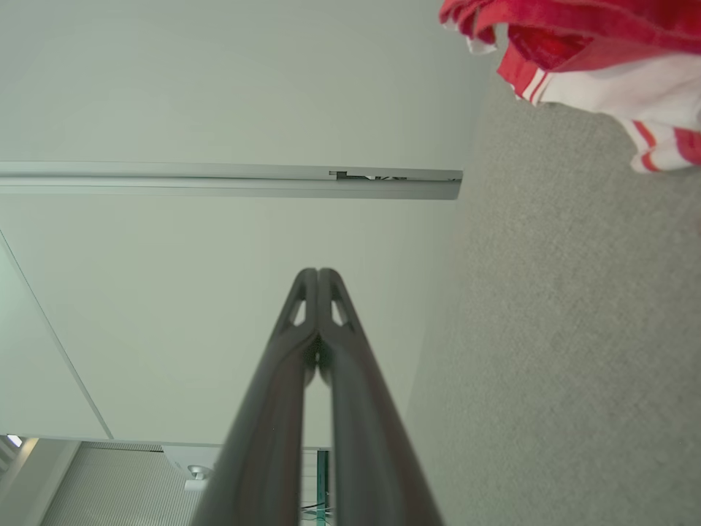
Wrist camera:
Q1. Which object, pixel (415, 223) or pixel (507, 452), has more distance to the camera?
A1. That would be pixel (415, 223).

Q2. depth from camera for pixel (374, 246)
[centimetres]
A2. 80.5 cm, roughly.

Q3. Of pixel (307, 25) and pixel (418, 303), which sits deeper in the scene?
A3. Looks like pixel (418, 303).

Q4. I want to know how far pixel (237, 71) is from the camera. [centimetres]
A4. Roughly 57.8 cm.

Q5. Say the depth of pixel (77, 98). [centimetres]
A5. Depth: 58.4 cm.

